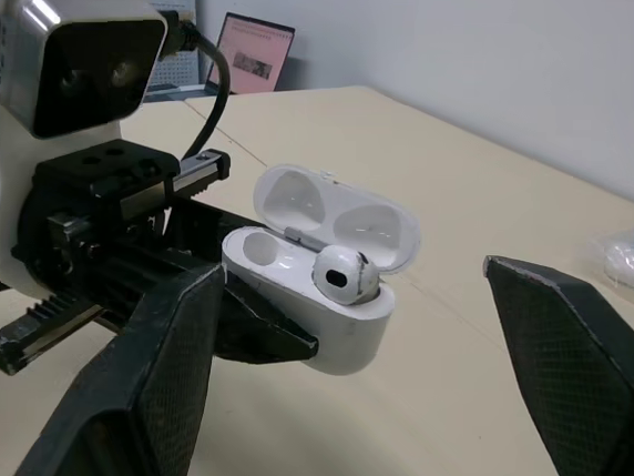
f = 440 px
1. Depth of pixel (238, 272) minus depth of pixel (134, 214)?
Approx. -0.9 in
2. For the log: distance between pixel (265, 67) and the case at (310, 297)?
Approx. 39.1 in
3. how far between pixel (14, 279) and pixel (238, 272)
Approx. 3.6 in
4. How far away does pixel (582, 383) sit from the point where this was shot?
Approx. 2.6 in
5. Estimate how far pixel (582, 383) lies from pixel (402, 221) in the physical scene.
Approx. 2.2 in
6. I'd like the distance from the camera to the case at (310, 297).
Approx. 4.3 in
